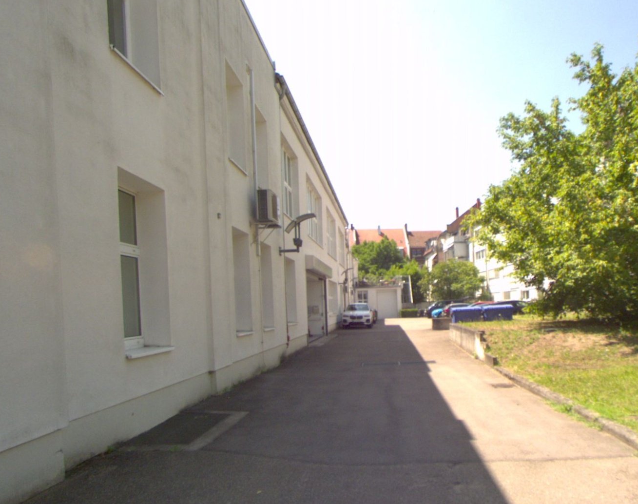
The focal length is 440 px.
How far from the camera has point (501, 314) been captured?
55.8 feet

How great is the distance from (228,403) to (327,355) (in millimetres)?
7885

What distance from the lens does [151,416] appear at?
627 centimetres

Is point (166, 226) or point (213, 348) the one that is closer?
point (166, 226)

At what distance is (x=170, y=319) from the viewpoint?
22.2 feet

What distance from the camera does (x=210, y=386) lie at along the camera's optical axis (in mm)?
7882

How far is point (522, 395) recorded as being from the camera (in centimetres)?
751

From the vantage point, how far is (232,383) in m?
9.05

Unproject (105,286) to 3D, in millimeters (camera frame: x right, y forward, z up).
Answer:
(-2348, 5438, -430)

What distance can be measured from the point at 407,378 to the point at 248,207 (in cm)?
553

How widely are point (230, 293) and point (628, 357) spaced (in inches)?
333

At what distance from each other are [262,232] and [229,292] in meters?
2.57

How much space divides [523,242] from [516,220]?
209 cm

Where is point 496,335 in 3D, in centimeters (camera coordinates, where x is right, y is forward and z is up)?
(511, 1182, -234)

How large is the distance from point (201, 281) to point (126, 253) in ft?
4.77

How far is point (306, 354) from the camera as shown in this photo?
16013 mm

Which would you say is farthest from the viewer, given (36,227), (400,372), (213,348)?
(400,372)

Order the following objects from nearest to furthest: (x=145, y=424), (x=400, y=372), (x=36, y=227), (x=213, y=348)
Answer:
(x=36, y=227) → (x=145, y=424) → (x=213, y=348) → (x=400, y=372)

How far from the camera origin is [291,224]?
1641cm

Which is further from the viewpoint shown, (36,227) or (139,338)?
(139,338)

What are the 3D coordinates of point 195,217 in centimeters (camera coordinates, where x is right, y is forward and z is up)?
(-197, 797, 52)

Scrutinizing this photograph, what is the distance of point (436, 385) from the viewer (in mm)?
9104

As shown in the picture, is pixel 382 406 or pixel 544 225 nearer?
pixel 382 406
